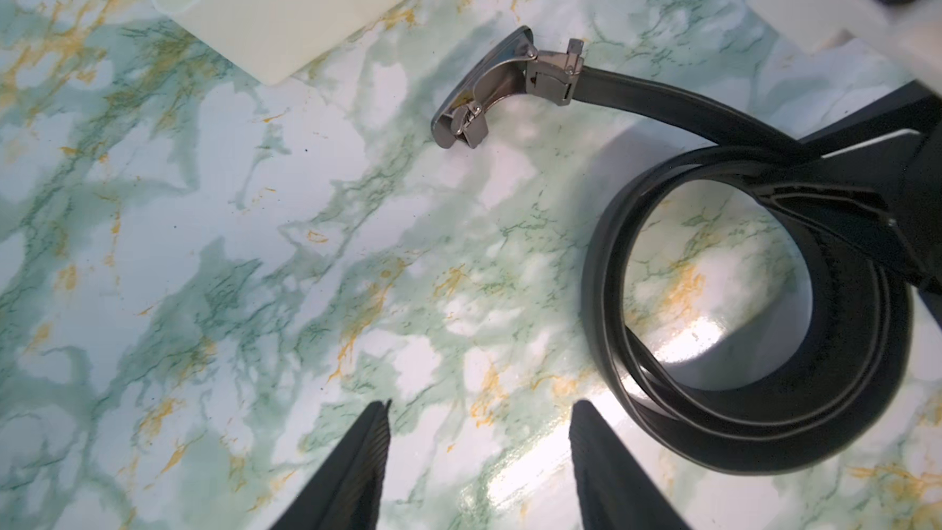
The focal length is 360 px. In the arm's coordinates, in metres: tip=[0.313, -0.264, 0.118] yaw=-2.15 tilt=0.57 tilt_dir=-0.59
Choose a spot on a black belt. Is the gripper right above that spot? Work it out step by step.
Black belt: at (776, 424)
Going straight down, the gripper lands at: (468, 337)
Error right in the picture ≈ 0.154 m
Error up in the picture ≈ -0.038 m
Picture right, in the arm's axes = (cos(yaw), sin(yaw)) = (cos(-2.15), sin(-2.15)) = (-0.547, -0.837)
Picture up, in the arm's axes = (-sin(yaw), cos(yaw)) = (0.837, -0.547)
Move = error right · picture right + error up · picture up = 0.154 · (-0.547, -0.837) + (-0.038) · (0.837, -0.547) = (-0.116, -0.108) m
Target = tip + move = (0.313, -0.264) + (-0.116, -0.108) = (0.197, -0.372) m
Distance to move = √((-0.116)² + (-0.108)²) = 0.158 m
Lined up (within 0.02 m)? 0.158 ≥ 0.02, so no
